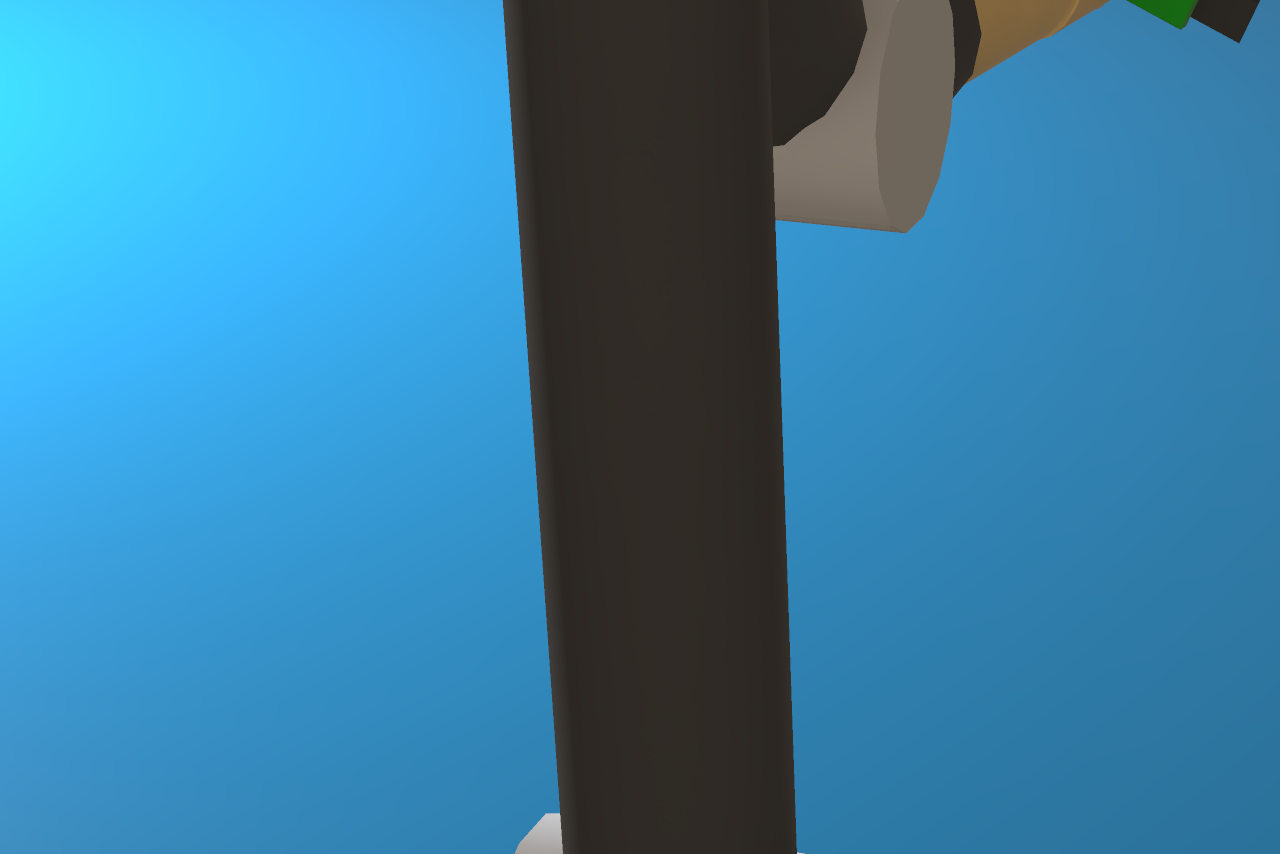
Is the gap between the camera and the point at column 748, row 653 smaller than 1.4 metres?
yes

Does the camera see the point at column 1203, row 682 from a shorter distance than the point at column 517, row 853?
no

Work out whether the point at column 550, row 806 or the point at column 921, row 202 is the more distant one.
point at column 550, row 806

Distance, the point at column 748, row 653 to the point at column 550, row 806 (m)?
0.408

